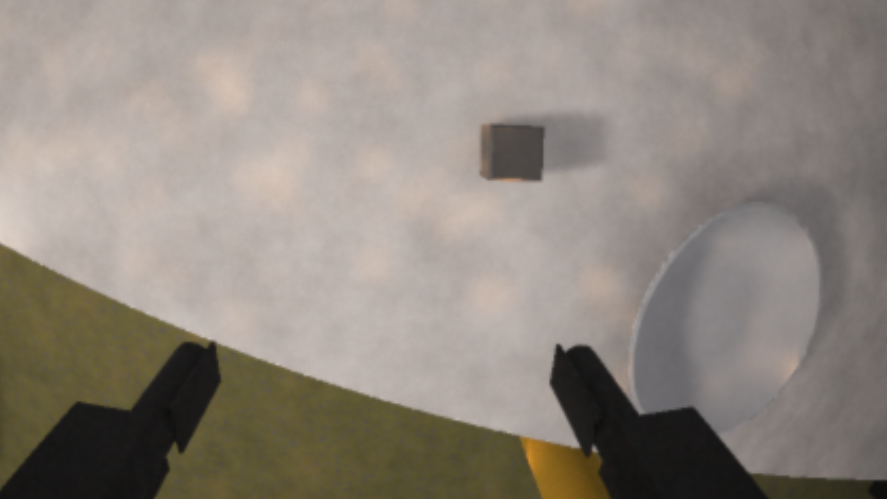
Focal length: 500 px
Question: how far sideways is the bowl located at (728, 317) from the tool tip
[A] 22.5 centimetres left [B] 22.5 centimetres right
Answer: [B] 22.5 centimetres right

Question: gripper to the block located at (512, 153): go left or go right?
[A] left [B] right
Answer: [B] right

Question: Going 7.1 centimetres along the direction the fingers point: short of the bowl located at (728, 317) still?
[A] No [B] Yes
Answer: [B] Yes

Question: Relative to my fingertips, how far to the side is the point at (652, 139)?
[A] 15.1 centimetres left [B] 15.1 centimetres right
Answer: [B] 15.1 centimetres right

